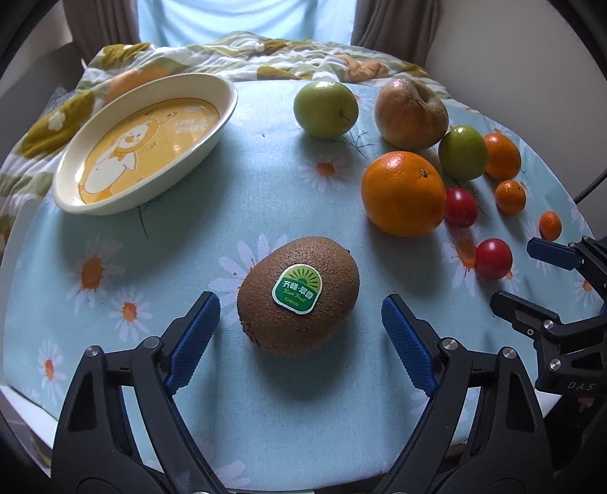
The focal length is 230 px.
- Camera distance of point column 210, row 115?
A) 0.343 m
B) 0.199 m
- B) 0.199 m
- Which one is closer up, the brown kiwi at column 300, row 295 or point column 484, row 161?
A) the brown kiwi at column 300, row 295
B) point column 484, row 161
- A) the brown kiwi at column 300, row 295
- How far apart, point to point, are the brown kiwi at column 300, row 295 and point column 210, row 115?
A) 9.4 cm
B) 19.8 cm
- B) 19.8 cm
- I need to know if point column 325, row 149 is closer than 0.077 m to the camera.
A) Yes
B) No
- B) No
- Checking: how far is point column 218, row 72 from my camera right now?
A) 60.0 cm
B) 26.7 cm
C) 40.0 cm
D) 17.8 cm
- A) 60.0 cm
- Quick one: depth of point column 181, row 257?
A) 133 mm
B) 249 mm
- A) 133 mm
